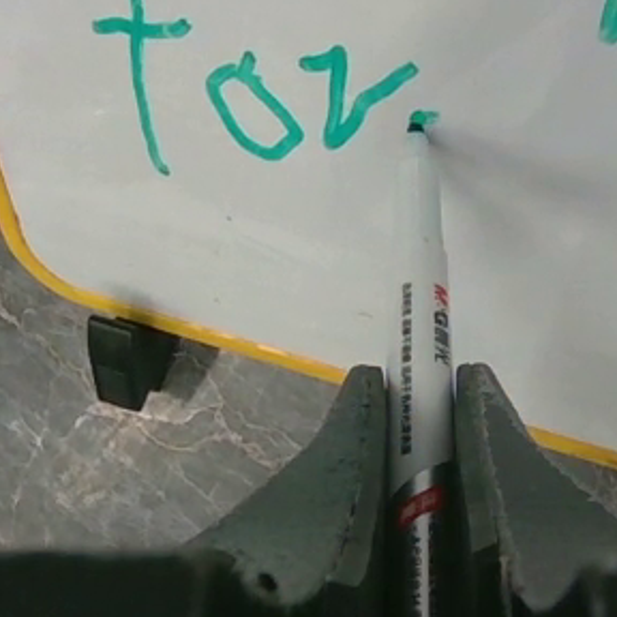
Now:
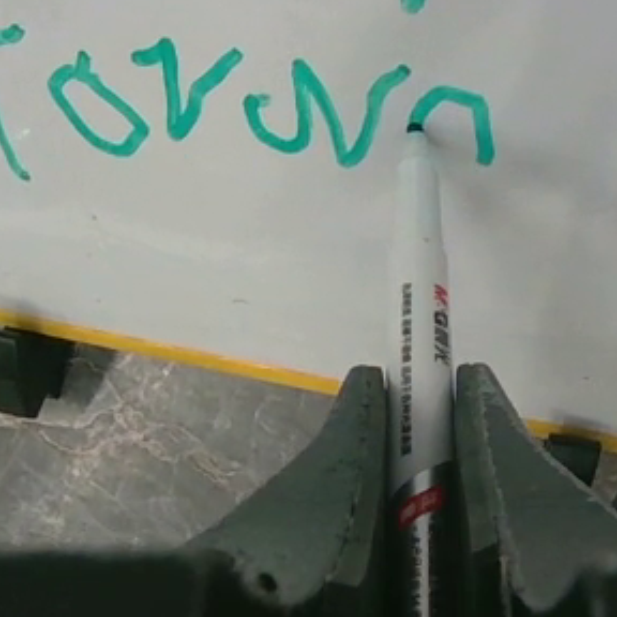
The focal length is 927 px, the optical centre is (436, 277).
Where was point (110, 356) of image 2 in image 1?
[214, 354]
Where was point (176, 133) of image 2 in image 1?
[332, 142]
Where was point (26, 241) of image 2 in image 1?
[155, 235]
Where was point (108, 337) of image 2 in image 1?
[217, 336]
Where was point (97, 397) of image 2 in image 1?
[199, 394]
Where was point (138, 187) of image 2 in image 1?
[280, 192]
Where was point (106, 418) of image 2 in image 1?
[205, 416]
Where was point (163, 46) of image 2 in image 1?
[335, 53]
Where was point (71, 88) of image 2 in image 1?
[230, 88]
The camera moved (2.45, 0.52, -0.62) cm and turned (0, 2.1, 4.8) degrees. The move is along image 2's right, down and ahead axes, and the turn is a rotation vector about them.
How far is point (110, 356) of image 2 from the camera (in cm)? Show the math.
Same point in image 1: (214, 354)
Lens distortion: small
Corrected for the turn = (214, 354) rotated by (0, -2.1, -4.8) degrees = (185, 375)
Shift in x = 185 - 110 = 75 px
Pixels from centre = 185 - 436 = -251 px
Depth = (focal length * move right - pixels from centre * move ahead) / shift = (927 * 2.45 - (-251) * (-0.62)) / 75 = (2271.15 - 155.62) / 75 = 2115.53 / 75 = 28.2 cm
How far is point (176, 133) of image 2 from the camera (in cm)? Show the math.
Same point in image 1: (332, 142)
Lens distortion: small
Corrected for the turn = (332, 142) rotated by (0, -2.1, -4.8) degrees = (286, 152)
Shift in x = 286 - 176 = 110 px
Pixels from centre = 286 - 436 = -150 px
Depth = (focal length * move right - pixels from centre * move ahead) / shift = (927 * 2.45 - (-150) * (-0.62)) / 110 = (2271.15 - 93) / 110 = 2178.15 / 110 = 19.8 cm
